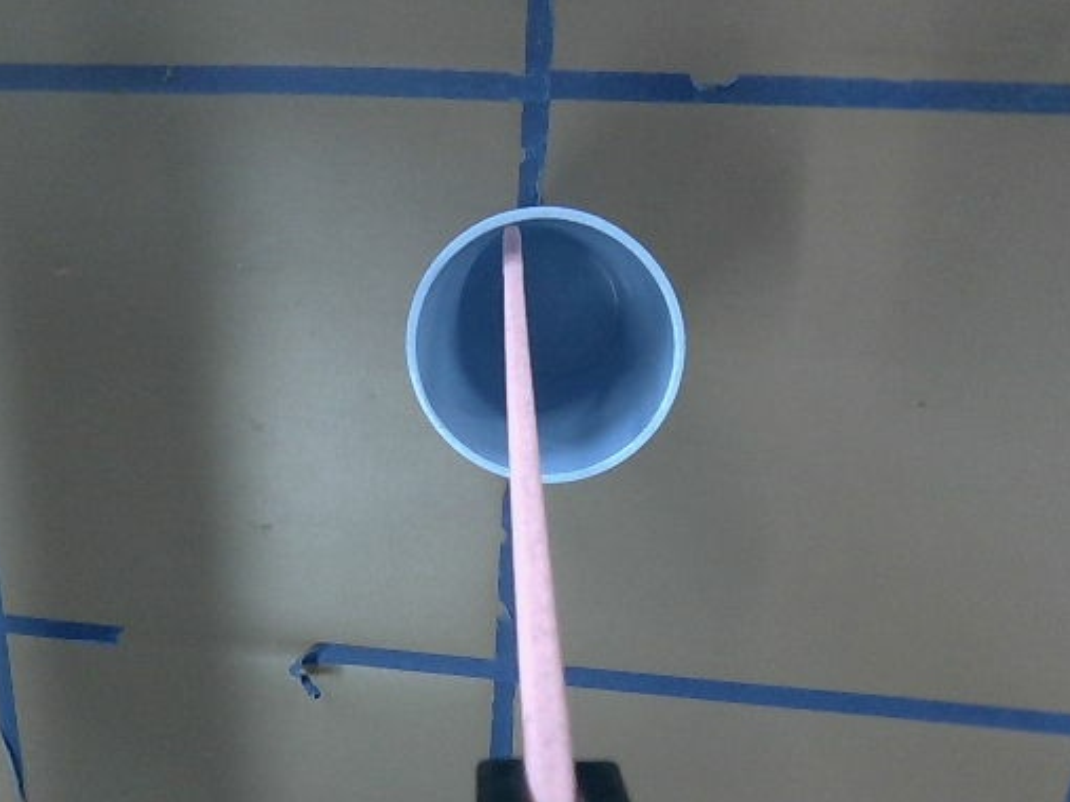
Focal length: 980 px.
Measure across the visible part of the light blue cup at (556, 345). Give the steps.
Real size ≈ 7.9 cm
Edge pixels: (408, 345), (684, 345)
Size in the image = 684 − 408 = 276 px
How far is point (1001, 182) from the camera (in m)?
0.347
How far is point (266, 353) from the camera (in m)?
0.403
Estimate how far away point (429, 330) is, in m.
0.298
